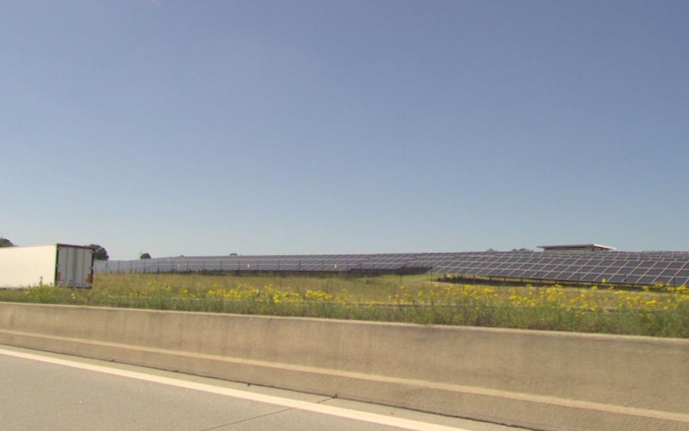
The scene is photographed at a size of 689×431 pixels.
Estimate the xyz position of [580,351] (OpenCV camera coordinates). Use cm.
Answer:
(215, 121, 574)

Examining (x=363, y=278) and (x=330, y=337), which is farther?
(x=363, y=278)

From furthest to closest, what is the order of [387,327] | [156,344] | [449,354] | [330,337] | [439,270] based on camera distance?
[439,270]
[156,344]
[330,337]
[387,327]
[449,354]

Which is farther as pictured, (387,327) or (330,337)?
(330,337)

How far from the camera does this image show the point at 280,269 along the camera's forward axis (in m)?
69.5

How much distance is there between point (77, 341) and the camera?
1113cm

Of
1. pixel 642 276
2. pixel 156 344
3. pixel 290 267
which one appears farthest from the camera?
pixel 290 267

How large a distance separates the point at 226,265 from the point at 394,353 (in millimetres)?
72642

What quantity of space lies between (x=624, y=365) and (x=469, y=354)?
4.92ft

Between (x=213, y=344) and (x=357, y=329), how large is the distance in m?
2.58

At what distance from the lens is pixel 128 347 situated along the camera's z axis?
10.1 meters

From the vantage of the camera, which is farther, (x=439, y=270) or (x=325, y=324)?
(x=439, y=270)

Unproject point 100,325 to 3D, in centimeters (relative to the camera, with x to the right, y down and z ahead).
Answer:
(-433, 189, 1076)

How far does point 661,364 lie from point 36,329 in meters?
11.3

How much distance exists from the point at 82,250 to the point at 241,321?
110 feet

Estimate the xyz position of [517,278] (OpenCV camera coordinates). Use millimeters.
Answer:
(15117, 5423, 55374)

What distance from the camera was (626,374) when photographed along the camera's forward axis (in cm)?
549

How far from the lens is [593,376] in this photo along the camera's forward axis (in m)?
5.61

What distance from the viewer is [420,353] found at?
266 inches

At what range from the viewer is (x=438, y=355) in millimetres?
6590

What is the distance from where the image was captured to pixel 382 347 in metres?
7.07

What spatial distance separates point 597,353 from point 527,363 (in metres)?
0.65

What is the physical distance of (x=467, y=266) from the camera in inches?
2428
